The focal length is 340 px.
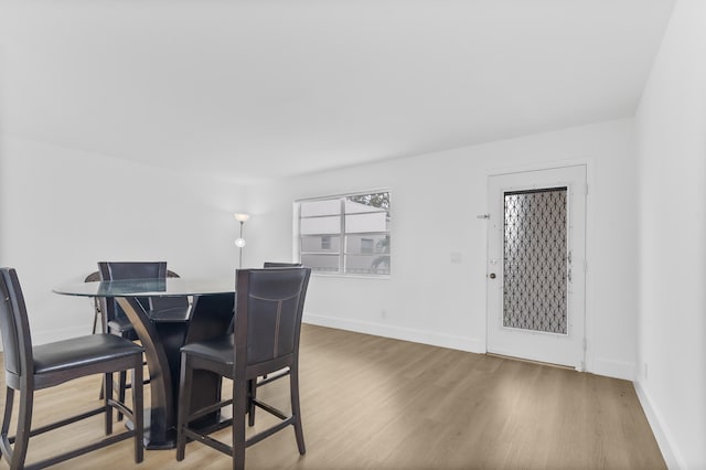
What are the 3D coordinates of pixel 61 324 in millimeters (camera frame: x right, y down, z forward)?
(-3649, 1124, 4273)

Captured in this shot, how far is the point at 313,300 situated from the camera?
5.62m

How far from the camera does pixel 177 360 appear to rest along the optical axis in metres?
2.15

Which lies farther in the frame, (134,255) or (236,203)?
(236,203)

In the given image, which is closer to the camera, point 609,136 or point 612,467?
point 612,467

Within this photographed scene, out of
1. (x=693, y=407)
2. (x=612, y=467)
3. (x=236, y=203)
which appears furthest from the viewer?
(x=236, y=203)

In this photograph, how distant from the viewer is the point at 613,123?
331cm

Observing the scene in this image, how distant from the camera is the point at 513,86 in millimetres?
2652

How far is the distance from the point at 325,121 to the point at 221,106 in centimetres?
97

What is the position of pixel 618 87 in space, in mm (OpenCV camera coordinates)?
(2071, -1150, 2668)

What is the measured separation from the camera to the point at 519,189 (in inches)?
151

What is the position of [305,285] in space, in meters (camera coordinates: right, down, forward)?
(-0.28, 0.29, 1.96)

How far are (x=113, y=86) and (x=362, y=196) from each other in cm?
332

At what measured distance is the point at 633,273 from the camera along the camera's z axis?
3.17 meters

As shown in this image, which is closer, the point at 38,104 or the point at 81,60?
the point at 81,60

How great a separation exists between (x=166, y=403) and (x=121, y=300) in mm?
670

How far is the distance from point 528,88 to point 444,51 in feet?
3.09

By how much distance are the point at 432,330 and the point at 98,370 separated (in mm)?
3533

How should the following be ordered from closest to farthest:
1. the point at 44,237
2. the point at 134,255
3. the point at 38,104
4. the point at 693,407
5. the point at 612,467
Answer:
the point at 693,407
the point at 612,467
the point at 38,104
the point at 44,237
the point at 134,255

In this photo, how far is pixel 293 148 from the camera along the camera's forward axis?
14.0 ft

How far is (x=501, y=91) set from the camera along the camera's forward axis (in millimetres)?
2723

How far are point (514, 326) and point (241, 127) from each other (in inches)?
145

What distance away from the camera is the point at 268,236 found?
6297mm
